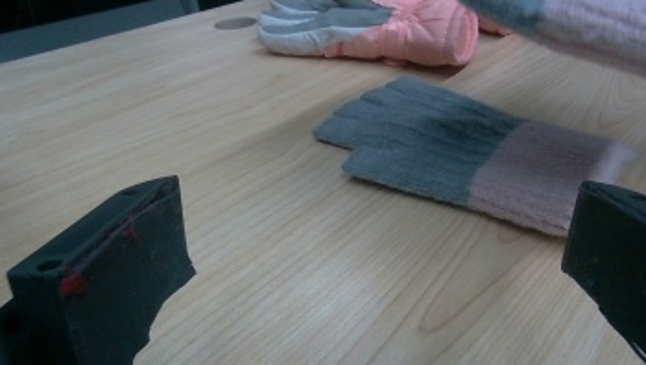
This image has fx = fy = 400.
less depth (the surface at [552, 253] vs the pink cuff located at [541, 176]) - The surface at [552, 253]
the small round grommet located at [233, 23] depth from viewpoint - 0.475 metres
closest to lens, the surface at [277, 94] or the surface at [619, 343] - The surface at [619, 343]
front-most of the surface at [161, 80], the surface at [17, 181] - The surface at [17, 181]
